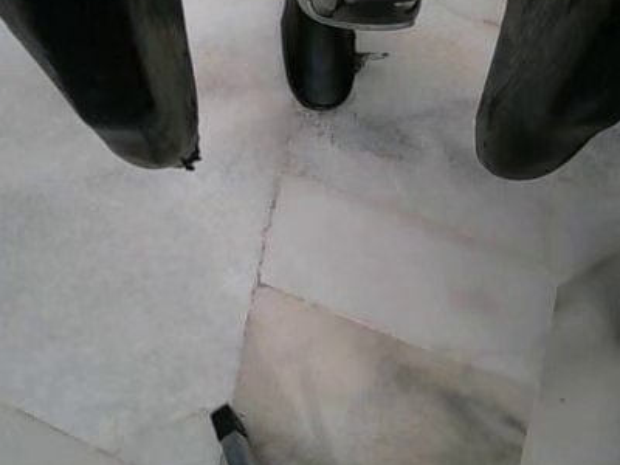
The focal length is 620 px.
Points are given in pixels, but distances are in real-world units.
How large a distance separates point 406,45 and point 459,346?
30.3 centimetres

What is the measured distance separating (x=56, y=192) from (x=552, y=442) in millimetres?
556

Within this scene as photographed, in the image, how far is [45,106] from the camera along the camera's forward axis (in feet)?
1.979

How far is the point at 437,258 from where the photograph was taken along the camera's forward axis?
0.614 meters

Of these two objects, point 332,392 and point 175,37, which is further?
point 332,392

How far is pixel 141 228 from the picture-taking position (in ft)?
1.992

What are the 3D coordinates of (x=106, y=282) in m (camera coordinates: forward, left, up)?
(0.608, 0.198, -0.049)

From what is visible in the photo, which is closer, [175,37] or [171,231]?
[175,37]

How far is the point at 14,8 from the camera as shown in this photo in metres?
0.066

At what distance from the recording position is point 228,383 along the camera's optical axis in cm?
61.1

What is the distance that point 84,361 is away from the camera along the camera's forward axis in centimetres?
60.8

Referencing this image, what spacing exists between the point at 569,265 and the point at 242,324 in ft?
1.090

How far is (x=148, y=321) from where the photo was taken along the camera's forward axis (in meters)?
0.609

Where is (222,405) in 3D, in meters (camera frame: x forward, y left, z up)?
(0.608, 0.085, -0.169)

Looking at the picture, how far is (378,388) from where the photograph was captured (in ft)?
2.025

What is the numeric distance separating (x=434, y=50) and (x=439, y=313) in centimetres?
26.1

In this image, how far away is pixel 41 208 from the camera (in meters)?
0.606

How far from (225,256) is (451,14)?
0.326m

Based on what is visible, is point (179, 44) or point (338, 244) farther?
point (338, 244)

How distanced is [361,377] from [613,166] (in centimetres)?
32.9

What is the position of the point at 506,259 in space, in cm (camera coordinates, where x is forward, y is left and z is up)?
(61.7, -19.6, -2.8)
